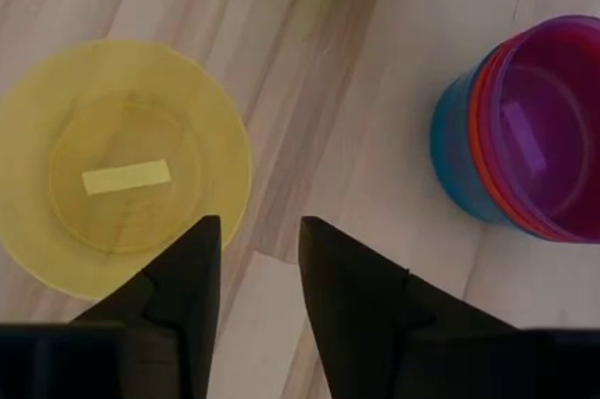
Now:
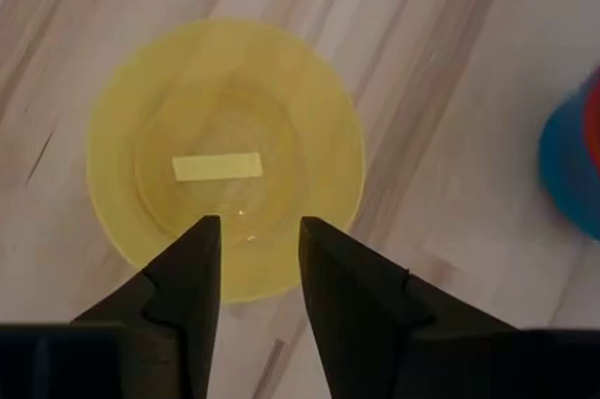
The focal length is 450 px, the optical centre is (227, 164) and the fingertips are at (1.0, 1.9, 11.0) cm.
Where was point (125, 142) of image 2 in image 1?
[33, 163]
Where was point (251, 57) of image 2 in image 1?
[149, 73]
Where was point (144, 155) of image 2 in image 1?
[55, 174]
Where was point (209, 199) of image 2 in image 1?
[121, 208]
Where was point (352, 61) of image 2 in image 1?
[248, 68]
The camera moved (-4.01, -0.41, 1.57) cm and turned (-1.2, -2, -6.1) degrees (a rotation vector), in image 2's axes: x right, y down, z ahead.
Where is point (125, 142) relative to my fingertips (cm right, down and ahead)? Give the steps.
Same point in image 1: (33, 163)
Lens distortion: small
Corrected for the turn = (33, 163) rotated by (1.2, 2, 6.1) degrees = (53, 134)
Parallax in x = 53 - 125 = -72 px
Pixels from centre = 53 - 227 = -174 px
Depth = (focal length * move right - pixels from centre * move ahead) / parallax = (450 * (-4.01) - (-174) * 1.57) / (-72) = (-1804.5 - (-273.18)) / (-72) = -1531.32 / (-72) = 21.3 cm
Right of the camera = (x - centre x) * depth / focal length = (125 - 227) * 21.3 / 450 = -4.8 cm
Down from the camera = (y - centre y) * depth / focal length = (142 - 164) * 21.3 / 450 = -1.0 cm
From the fingertips = (right, down, depth) - fingertips = (-4.8, -1.0, 21.3) - (1.0, 1.9, 11.0) = (-5.8, -2.9, 10.3) cm
Would closing now pinch that exact spot? no
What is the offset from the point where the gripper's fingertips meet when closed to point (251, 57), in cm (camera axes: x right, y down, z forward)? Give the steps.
Same point in image 1: (149, 73)
Lens distortion: small
Corrected for the turn = (149, 73) rotated by (1.2, 2, 6.1) degrees = (175, 57)
Parallax in x = 175 - 251 = -76 px
Pixels from centre = 175 - 227 = -52 px
Depth = (focal length * move right - pixels from centre * move ahead) / parallax = (450 * (-4.01) - (-52) * 1.57) / (-76) = (-1804.5 - (-81.64)) / (-76) = -1722.86 / (-76) = 22.7 cm
Right of the camera = (x - centre x) * depth / focal length = (251 - 227) * 22.7 / 450 = 1.2 cm
Down from the camera = (y - centre y) * depth / focal length = (57 - 164) * 22.7 / 450 = -5.4 cm
From the fingertips = (right, down, depth) - fingertips = (1.2, -5.4, 22.7) - (1.0, 1.9, 11.0) = (0.2, -7.3, 11.7) cm
Would closing now pinch that exact spot? no
